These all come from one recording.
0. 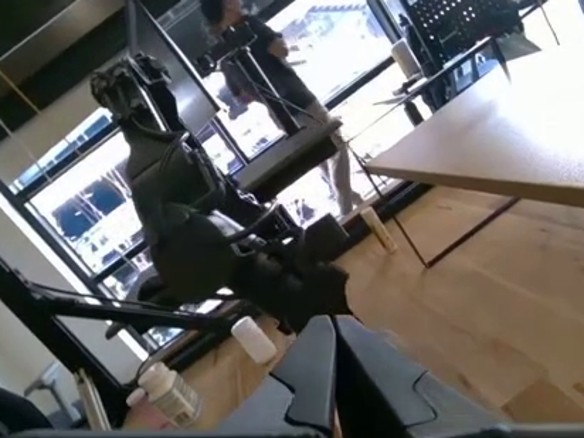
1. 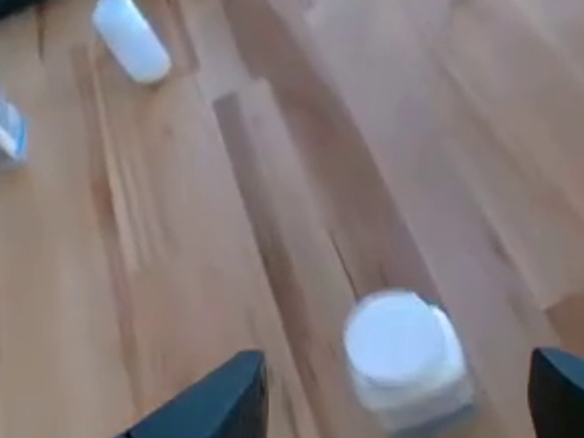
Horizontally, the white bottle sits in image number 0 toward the left.
